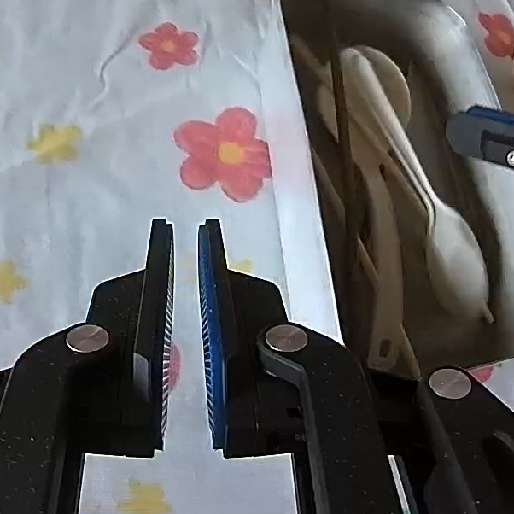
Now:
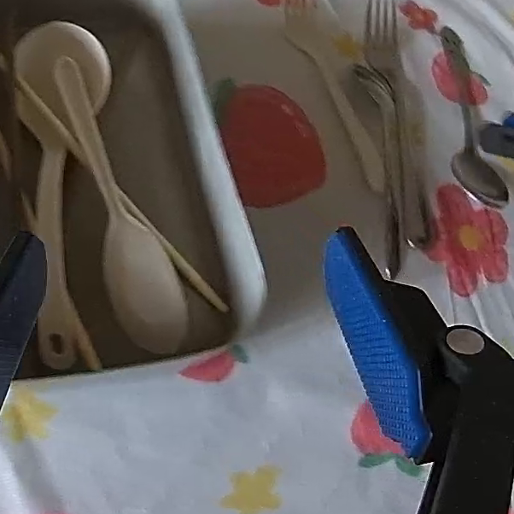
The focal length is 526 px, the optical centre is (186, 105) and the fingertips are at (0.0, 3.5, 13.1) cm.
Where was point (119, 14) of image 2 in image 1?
[395, 45]
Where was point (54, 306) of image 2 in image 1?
[385, 313]
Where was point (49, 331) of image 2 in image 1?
[380, 337]
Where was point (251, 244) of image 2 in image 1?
out of view
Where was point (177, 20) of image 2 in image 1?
[468, 62]
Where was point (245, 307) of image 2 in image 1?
out of view
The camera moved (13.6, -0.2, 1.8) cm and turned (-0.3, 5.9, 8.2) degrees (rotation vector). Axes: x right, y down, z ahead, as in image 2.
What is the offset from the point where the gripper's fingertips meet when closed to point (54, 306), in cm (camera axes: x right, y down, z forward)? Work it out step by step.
In image 1: (385, 313)
Lens distortion: too large to triangulate
Depth by eye: about 20.4 cm
Right of the camera: about -5.5 cm
Down from the camera: about 8.4 cm
Offset = (right, down, depth) - fingertips = (-5.5, 8.4, 20.4) - (0.0, 3.5, 13.1) = (-5.5, 4.9, 7.3) cm
Would closing now pinch that exact spot? no
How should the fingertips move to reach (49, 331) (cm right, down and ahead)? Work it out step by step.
In image 1: (380, 337)
Lens distortion: too large to triangulate
Depth by eye: about 20.1 cm
Right of the camera: about -5.8 cm
Down from the camera: about 9.5 cm
Offset = (right, down, depth) - fingertips = (-5.8, 9.5, 20.1) - (0.0, 3.5, 13.1) = (-5.8, 6.0, 7.0) cm
Would closing now pinch that exact spot? no
